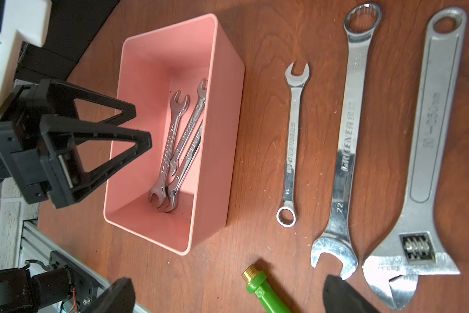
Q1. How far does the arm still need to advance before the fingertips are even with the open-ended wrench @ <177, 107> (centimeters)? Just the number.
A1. 28.2

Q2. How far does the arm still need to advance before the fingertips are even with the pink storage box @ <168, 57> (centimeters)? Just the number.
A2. 28.4

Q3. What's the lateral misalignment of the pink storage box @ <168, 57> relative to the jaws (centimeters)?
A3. left 9.5

